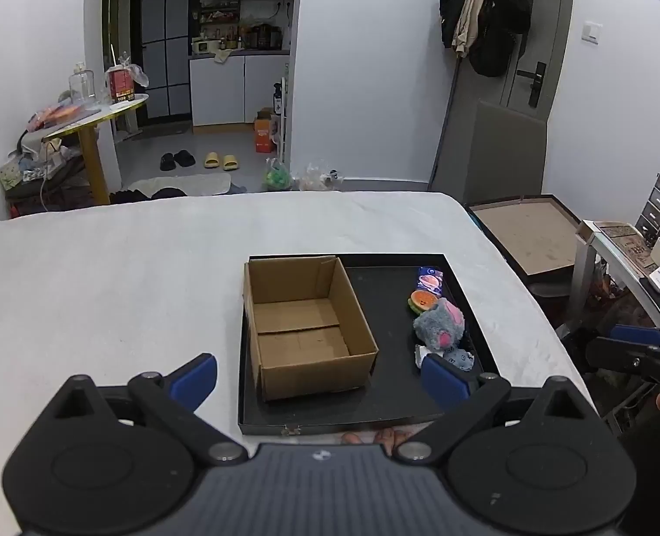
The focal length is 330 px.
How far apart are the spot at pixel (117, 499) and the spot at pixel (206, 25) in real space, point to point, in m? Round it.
approx 3.09m

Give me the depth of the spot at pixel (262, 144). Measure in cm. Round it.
Around 203cm.

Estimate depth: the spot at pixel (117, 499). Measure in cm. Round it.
The depth is 4cm.

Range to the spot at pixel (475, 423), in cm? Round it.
About 7cm from the camera.

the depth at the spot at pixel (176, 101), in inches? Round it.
98in or so.

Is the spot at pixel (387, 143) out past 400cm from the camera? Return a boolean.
False

